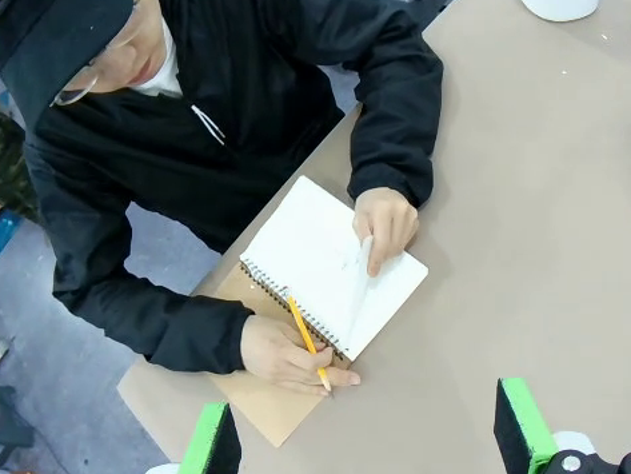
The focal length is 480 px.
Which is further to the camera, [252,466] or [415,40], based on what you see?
[415,40]

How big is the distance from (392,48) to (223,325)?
0.42 m

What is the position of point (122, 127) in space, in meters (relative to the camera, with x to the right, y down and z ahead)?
(-0.238, -0.136, 0.554)

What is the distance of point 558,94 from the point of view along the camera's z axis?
59.1 cm

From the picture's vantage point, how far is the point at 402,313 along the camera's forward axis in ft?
1.83

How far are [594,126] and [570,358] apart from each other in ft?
1.01

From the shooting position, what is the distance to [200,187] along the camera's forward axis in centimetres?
65.7

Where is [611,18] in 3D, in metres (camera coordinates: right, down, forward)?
(0.461, -0.349, 0.604)

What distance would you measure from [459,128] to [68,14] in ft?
1.63

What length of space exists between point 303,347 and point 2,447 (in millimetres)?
1948

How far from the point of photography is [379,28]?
59.7 cm

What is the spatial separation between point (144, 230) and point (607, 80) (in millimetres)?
1705

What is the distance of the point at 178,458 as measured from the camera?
1.902 feet

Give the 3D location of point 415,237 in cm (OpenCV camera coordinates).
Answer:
(12.3, 0.0, 58.7)

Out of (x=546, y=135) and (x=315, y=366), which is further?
(x=546, y=135)

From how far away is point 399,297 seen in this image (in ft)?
1.85

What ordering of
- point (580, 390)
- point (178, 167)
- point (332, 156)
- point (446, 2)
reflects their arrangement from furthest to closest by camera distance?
point (446, 2)
point (332, 156)
point (178, 167)
point (580, 390)

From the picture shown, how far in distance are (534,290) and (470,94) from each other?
0.29m

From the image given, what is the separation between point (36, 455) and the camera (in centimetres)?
164.8

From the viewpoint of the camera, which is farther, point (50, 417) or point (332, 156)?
point (50, 417)

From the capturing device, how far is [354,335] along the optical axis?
565mm

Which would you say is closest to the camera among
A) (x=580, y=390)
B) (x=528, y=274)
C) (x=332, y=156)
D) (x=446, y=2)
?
(x=580, y=390)

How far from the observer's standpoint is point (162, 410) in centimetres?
61.1
